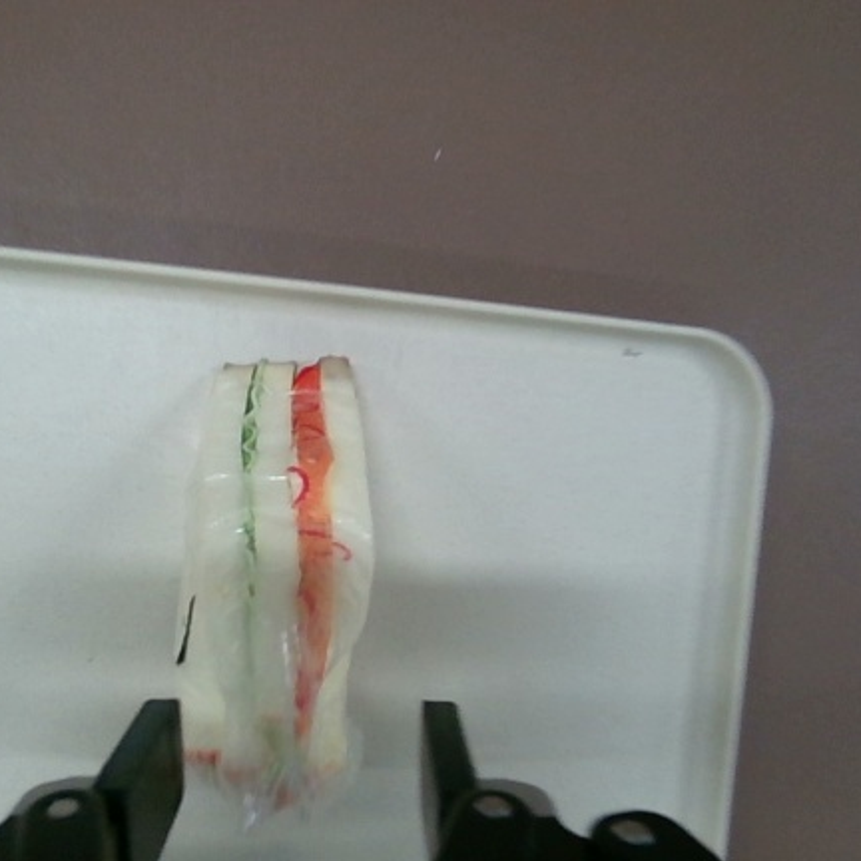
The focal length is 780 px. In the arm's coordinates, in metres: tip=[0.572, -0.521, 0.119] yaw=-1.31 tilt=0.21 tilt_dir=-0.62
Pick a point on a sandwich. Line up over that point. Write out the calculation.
Sandwich: at (278, 578)
Going straight down, the gripper lands at: (289, 677)
Offset right in the image ~ -0.002 m
Offset up in the image ~ 0.027 m
Image right, in the arm's axes = (cos(yaw), sin(yaw)) = (cos(-1.31), sin(-1.31)) = (0.258, -0.966)
Image up, in the arm's axes = (-sin(yaw), cos(yaw)) = (0.966, 0.258)
Move = offset right * image right + offset up * image up = -0.002 * (0.258, -0.966) + 0.027 * (0.966, 0.258) = (0.026, 0.009) m
New position = tip + move = (0.572, -0.521) + (0.026, 0.009) = (0.598, -0.512) m
Distance to move = sqrt(0.026**2 + 0.009**2) = 0.028 m
Lined up before moving (within 0.02 m)? 0.028 >= 0.02, so no
